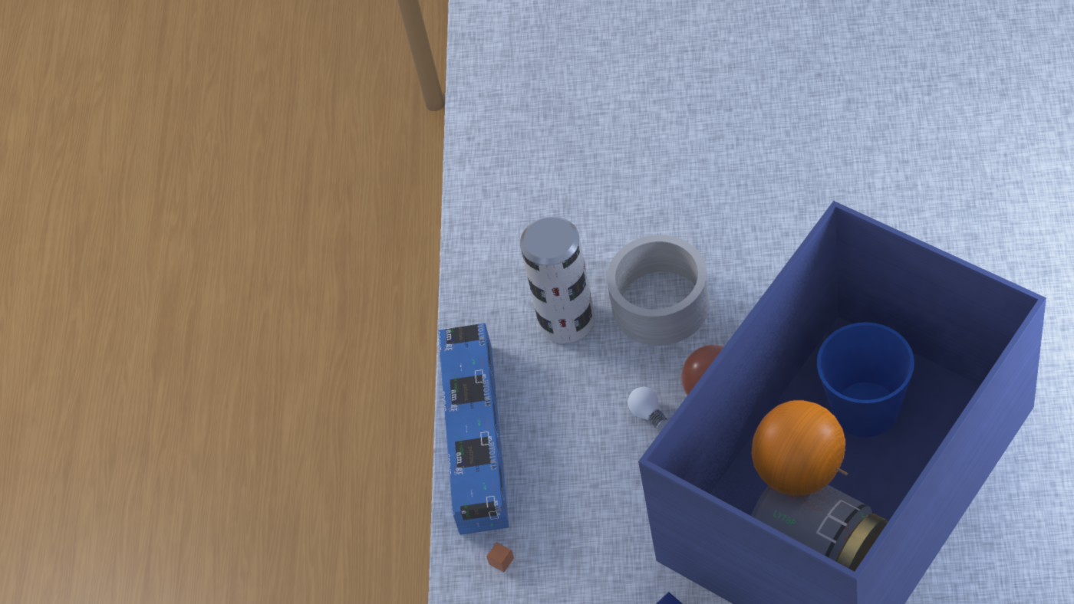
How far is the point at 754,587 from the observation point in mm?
1747

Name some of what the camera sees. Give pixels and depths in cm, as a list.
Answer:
- bulb (647, 406): 189.8 cm

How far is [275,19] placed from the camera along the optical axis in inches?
127.05

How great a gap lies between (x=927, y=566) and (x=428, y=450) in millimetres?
1071

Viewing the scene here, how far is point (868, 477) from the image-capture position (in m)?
1.851

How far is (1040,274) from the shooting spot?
1.951 metres

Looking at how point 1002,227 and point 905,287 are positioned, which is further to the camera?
point 1002,227

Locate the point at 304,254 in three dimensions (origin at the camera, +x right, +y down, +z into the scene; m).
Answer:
(-0.323, -0.066, 2.964)

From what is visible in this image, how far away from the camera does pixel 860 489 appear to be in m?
1.846

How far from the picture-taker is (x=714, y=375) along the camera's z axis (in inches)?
68.70

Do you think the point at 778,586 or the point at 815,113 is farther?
the point at 815,113

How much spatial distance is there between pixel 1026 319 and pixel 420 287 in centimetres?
130.6

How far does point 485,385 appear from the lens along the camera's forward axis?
191.3cm

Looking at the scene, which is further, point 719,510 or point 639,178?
point 639,178

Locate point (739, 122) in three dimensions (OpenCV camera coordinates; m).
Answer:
(0.199, -0.177, 2.098)

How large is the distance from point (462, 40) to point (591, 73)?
5.76 inches

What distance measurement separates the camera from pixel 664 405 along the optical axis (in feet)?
6.311

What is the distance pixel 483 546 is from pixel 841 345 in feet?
1.179
